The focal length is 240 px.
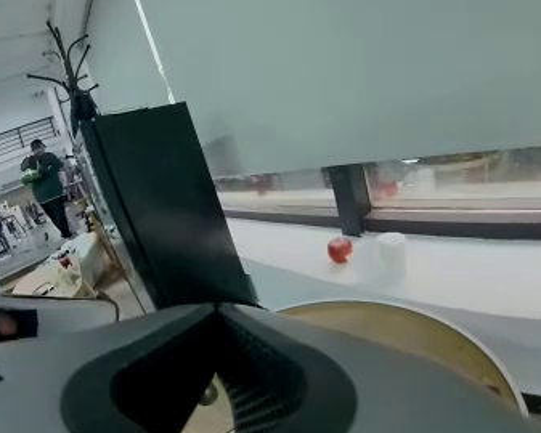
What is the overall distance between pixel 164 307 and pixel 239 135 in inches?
29.78

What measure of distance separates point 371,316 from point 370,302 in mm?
36

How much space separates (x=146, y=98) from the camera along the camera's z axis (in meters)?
1.407

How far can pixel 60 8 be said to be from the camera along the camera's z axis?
1.309 metres

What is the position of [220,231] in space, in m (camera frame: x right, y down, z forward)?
(-0.199, 0.064, 0.969)

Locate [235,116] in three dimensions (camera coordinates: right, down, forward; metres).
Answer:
(-0.142, -0.427, 0.969)

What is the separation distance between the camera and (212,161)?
4.013 feet

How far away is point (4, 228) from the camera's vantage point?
3.460 m

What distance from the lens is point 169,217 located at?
0.796 m

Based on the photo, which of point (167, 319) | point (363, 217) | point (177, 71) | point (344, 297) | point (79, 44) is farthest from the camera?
point (79, 44)

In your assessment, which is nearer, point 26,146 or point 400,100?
point 400,100

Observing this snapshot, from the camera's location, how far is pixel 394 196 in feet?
3.074

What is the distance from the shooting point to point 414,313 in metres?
0.480

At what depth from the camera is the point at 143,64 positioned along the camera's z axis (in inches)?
49.22

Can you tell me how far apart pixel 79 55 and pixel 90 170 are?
9.579ft

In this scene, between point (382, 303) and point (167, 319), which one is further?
point (382, 303)

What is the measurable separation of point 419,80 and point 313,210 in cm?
70.2

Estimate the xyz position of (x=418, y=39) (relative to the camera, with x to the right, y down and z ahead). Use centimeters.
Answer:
(37.1, -40.3, 46.0)

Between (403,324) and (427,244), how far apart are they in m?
0.351

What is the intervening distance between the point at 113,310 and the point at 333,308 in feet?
1.734

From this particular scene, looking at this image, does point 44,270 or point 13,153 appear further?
point 13,153

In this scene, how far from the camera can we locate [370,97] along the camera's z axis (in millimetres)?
608

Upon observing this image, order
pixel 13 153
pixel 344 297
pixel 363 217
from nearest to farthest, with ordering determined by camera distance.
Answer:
pixel 344 297 < pixel 363 217 < pixel 13 153
